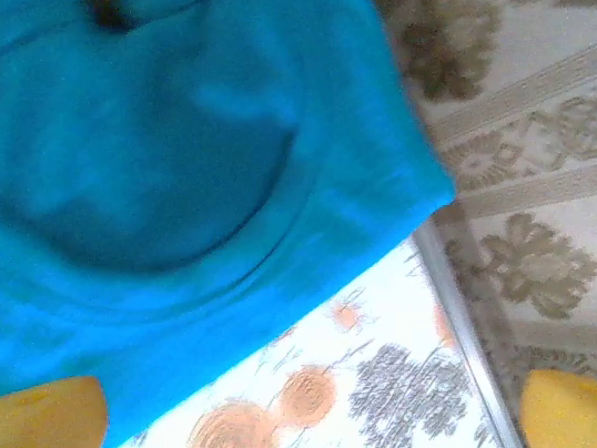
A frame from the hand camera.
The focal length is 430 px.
Q: Less than 24 cm between the lens and the surface at x=18, y=384? Answer in JSON.
A: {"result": true}
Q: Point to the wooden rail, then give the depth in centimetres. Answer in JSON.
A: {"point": null, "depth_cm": null}
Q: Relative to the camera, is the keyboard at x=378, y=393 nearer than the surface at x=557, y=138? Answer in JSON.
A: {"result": null}
Q: Does this frame include the t-shirt? Answer in JSON.
A: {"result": true}
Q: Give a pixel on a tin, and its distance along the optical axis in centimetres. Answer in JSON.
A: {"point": null, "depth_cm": null}
